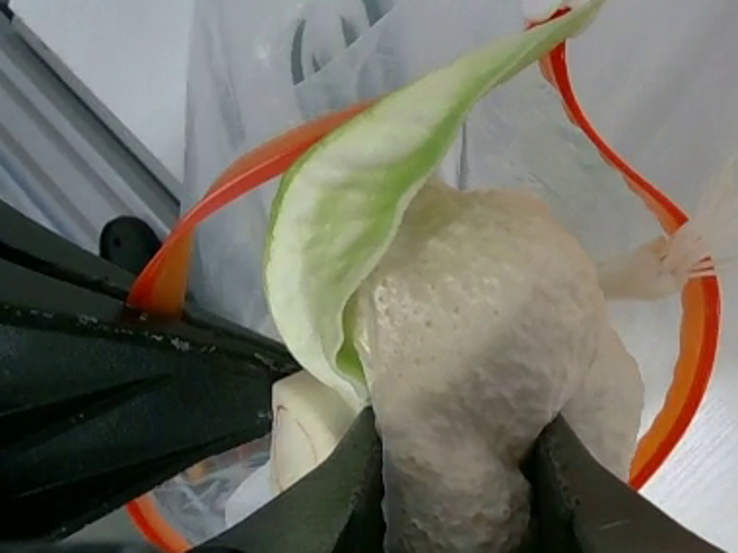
Please tell me the depth of pixel column 634, row 334 as seen from the camera.
A. 8.6 cm
B. 15.9 cm
C. 29.4 cm
D. 4.6 cm
C.

delta depth pixel column 643, row 173 vs pixel column 474, row 210?
A. 63.5 cm
B. 15.7 cm
C. 39.8 cm
D. 25.0 cm
B.

Can you estimate how far pixel column 474, row 210 is from pixel column 377, row 548?
A. 3.0 cm
B. 5.8 cm
B.

Let me know the depth of pixel column 496, row 418.
A. 12.1 cm
B. 24.8 cm
A.

